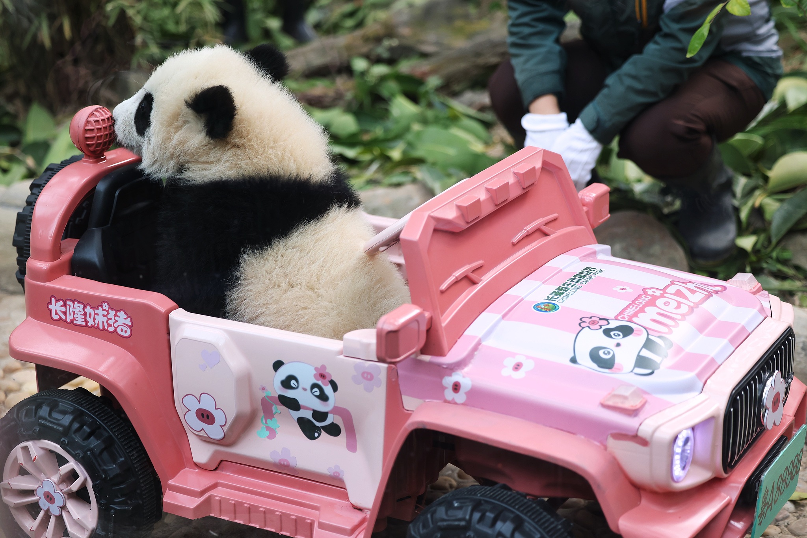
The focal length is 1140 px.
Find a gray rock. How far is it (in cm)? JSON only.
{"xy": [641, 240], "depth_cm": 253.7}
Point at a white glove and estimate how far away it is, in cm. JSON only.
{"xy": [578, 153], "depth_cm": 231.5}
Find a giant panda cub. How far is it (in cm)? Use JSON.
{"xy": [253, 197], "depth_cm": 181.8}
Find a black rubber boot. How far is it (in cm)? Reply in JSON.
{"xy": [707, 211], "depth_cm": 251.5}
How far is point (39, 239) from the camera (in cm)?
186.5
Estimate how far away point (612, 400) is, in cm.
155.3
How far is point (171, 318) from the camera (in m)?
1.77
